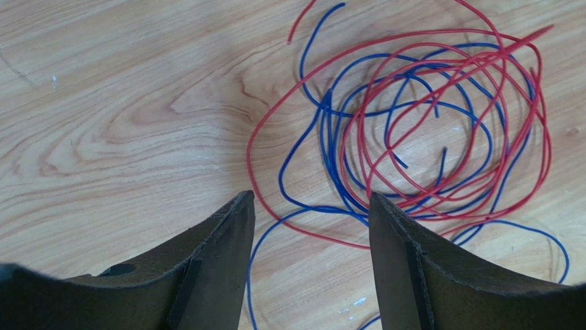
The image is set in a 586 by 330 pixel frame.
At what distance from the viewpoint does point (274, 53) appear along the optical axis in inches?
7.76

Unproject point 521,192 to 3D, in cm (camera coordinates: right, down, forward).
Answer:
(15.1, 1.8, 23.4)

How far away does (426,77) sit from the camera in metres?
0.207

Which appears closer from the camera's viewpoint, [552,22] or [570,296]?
[570,296]

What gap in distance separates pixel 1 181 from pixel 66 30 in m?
0.088

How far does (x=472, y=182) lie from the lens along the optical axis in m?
0.227

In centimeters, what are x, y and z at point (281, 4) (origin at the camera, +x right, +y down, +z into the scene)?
(-0.6, -8.4, 19.1)

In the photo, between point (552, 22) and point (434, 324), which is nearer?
point (434, 324)

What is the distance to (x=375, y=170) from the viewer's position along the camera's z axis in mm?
218

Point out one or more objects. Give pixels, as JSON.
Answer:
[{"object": "cables", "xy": [422, 119]}]

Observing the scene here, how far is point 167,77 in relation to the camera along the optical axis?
0.196m

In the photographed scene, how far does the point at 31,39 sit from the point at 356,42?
6.49 inches

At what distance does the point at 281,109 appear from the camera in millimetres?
206

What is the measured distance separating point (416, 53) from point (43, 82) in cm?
19.9

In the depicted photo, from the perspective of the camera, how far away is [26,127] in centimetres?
19.7

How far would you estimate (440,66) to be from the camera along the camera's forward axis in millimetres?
205

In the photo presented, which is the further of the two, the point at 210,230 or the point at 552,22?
the point at 552,22

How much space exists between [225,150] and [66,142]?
0.271ft
